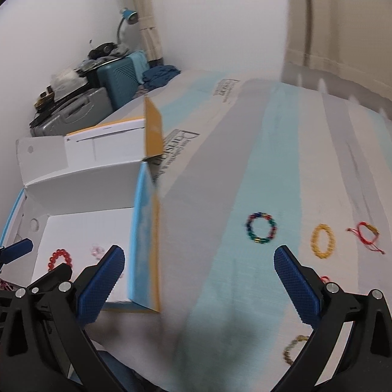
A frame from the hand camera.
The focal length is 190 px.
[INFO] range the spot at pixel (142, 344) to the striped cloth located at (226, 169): 42.0cm
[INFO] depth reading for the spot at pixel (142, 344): 21.6cm
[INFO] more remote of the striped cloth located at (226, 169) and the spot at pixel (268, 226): the striped cloth located at (226, 169)
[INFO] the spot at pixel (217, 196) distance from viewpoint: 39.9cm
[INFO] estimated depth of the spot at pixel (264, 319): 22.8cm
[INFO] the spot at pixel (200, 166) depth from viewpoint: 47.3cm
